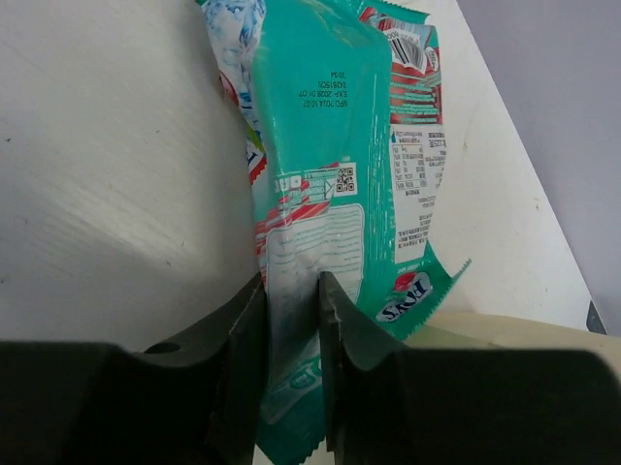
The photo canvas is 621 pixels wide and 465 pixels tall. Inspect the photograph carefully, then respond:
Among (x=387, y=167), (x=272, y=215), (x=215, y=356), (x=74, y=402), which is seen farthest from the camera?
(x=387, y=167)

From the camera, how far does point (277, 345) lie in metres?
0.13

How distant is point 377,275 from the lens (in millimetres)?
158

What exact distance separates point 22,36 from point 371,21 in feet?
0.40

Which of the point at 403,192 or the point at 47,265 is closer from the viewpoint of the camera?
the point at 47,265

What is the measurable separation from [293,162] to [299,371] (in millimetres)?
72

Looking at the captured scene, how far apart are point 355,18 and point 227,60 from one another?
2.37 inches

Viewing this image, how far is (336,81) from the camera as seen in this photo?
135 millimetres

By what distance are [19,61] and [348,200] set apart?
106 mm

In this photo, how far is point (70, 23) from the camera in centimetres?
10.4

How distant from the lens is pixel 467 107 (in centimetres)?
24.7

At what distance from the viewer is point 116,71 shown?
11.2 cm

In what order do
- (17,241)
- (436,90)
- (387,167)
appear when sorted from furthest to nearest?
(436,90) > (387,167) > (17,241)

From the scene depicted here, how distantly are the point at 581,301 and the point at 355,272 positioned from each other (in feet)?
1.35

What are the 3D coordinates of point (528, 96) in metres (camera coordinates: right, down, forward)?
(0.169, -0.110, 0.292)

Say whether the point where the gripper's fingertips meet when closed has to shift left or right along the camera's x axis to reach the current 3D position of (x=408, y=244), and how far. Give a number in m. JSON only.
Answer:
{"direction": "right", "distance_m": 0.050}

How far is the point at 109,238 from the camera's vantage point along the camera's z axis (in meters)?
0.11

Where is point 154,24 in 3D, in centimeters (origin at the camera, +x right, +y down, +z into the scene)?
(-4.9, -6.7, 11.9)

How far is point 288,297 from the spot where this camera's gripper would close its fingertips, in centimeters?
2.2

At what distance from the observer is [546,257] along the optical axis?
0.35 m

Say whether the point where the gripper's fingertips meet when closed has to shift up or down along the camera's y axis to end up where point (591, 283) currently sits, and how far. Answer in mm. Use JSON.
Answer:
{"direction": "down", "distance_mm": 38}

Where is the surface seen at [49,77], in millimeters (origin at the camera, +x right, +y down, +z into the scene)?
(-71, -43, 101)

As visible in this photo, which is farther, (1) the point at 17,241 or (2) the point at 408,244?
(2) the point at 408,244

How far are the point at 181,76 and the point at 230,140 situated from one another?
1.03 inches

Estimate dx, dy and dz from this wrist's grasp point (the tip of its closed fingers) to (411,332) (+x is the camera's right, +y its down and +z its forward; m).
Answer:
(0.051, 0.026, 0.020)

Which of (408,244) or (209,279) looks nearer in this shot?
(209,279)

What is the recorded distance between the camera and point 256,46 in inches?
4.63
